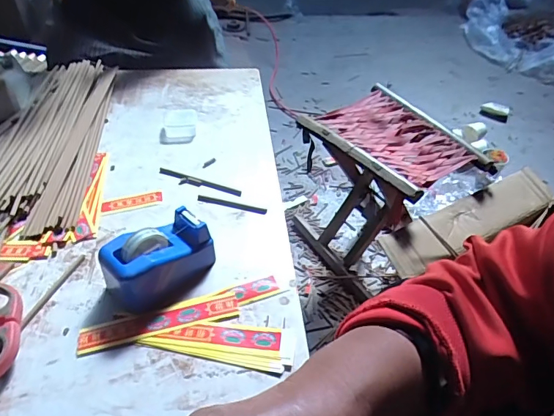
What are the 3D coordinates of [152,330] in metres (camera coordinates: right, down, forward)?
(-0.109, 0.108, 0.383)

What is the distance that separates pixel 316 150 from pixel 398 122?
1.430 ft

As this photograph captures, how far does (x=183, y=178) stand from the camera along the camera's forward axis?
0.541m

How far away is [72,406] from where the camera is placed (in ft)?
1.105

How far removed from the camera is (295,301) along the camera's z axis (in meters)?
0.415

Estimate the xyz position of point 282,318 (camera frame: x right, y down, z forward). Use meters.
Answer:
(0.005, 0.102, 0.401)

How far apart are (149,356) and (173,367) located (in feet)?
0.077

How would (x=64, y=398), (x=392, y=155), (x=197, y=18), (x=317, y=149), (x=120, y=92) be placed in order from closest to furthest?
1. (x=64, y=398)
2. (x=120, y=92)
3. (x=392, y=155)
4. (x=197, y=18)
5. (x=317, y=149)

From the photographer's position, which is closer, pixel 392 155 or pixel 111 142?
pixel 111 142

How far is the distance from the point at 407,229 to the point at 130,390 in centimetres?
53.3

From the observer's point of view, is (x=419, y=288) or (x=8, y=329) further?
(x=8, y=329)

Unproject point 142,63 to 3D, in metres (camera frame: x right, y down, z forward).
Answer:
(-0.252, -0.271, 0.819)

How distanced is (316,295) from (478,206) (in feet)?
1.212

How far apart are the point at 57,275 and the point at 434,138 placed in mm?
717

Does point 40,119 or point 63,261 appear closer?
point 63,261

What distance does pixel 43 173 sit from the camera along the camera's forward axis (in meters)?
0.515

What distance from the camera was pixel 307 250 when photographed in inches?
40.77

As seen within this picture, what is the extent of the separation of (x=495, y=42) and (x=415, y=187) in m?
1.524

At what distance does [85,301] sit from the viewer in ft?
1.339

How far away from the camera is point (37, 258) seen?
0.441 meters

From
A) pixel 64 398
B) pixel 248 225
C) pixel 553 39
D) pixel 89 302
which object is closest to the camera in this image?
pixel 64 398

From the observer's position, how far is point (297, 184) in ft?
3.956

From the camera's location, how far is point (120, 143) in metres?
0.587
